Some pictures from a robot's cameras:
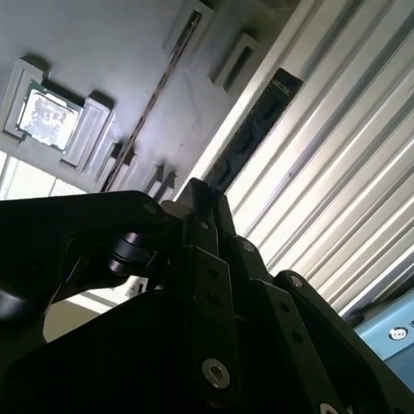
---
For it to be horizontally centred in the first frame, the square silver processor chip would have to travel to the right.
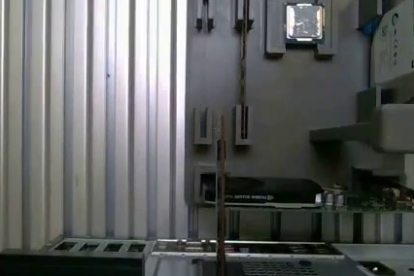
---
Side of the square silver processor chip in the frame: right.
